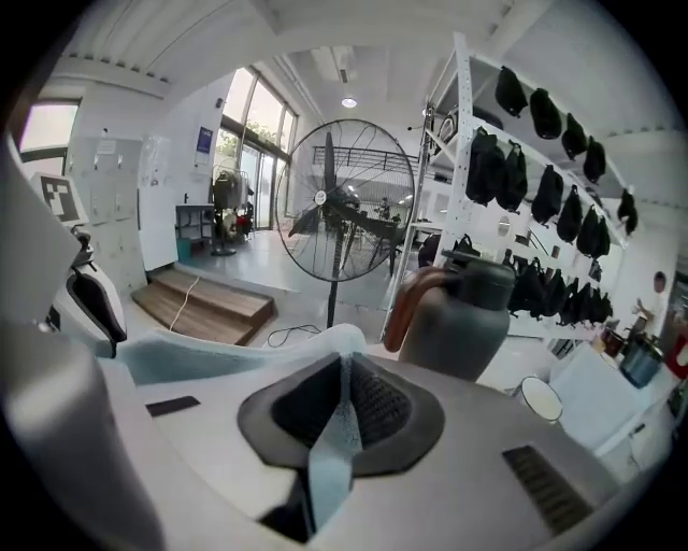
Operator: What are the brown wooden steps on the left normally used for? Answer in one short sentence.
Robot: They are used for walking up or down between two floor levels.
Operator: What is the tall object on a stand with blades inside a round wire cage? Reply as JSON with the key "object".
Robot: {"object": "fan"}
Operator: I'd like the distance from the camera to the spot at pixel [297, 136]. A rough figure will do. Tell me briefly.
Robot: Close to 4.8 m.
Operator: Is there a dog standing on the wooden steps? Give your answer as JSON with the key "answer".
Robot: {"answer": "no"}
